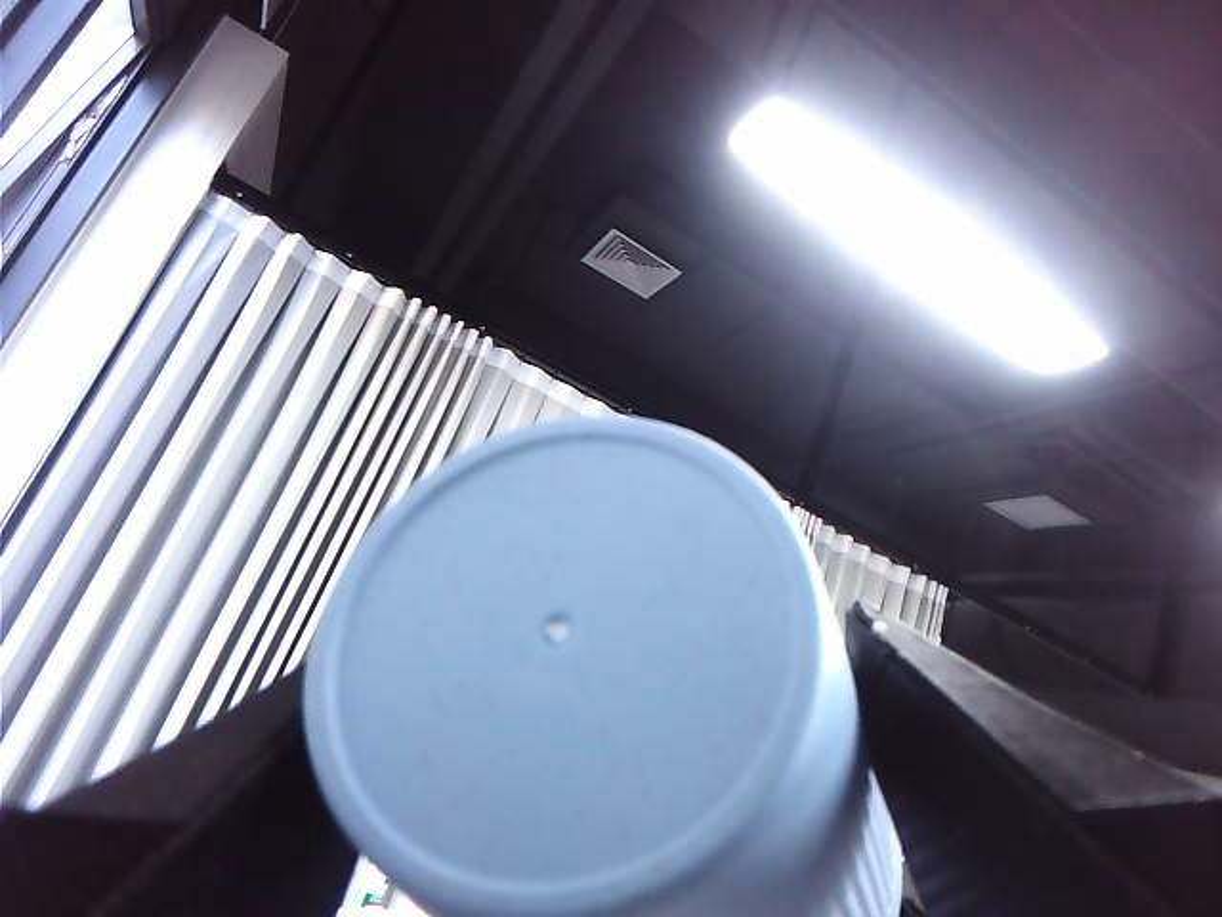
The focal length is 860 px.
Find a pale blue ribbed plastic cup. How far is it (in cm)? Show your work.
Location: (575, 658)
Edge pixels: (306, 666), (850, 666)
Size in pixels = 850 - 306 = 544 px
Real size ≈ 5.8 cm
Depth = focal length * real size / size in pixels = 860 * 5.8 / 544 = 9.2 cm
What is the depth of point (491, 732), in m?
0.086
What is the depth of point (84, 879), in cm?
6.4
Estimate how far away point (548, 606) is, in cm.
9.3
